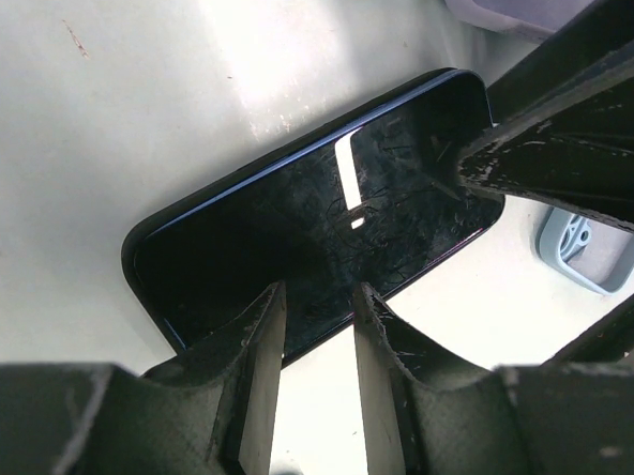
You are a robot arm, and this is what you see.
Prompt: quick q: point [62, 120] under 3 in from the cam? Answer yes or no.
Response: no

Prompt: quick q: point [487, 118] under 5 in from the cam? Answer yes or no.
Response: no

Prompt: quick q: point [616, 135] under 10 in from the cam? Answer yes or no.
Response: yes

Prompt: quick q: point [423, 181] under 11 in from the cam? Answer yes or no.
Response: yes

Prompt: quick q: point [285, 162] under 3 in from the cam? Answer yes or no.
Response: no

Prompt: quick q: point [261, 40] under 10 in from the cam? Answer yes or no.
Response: yes

